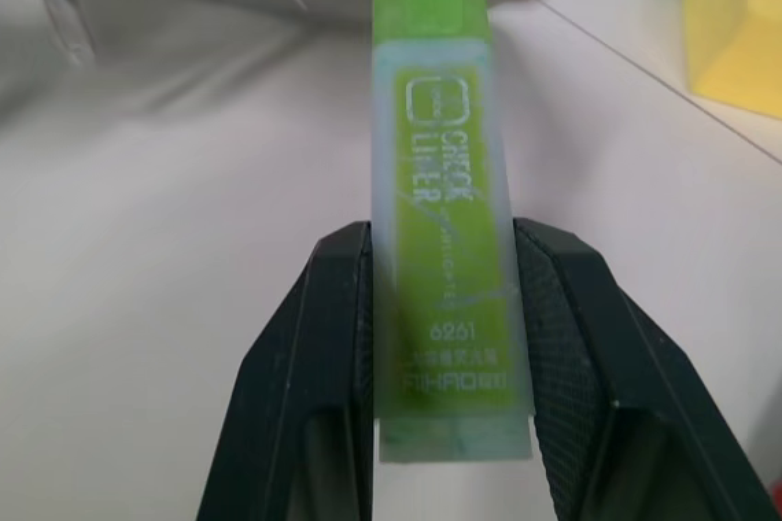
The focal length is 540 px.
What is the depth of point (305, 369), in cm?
6.2
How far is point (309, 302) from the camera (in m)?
0.068
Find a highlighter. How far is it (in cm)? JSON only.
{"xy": [443, 225], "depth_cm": 8.5}
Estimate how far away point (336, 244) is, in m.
0.080
